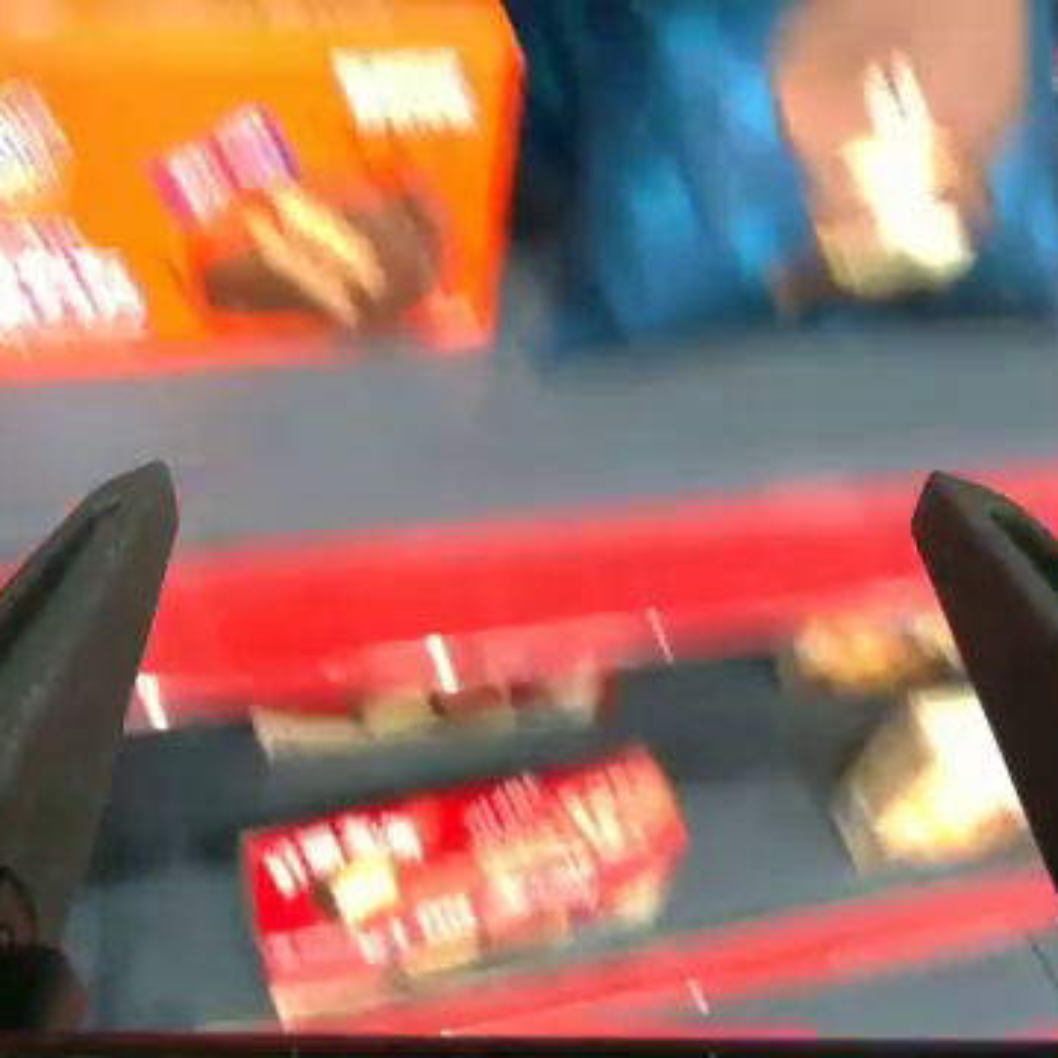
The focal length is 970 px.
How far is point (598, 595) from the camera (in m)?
0.289
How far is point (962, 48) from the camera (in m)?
0.287
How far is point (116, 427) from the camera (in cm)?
28.7
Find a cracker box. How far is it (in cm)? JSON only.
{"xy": [183, 180], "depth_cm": 27.3}
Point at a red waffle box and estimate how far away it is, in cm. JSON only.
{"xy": [439, 883], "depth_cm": 51.3}
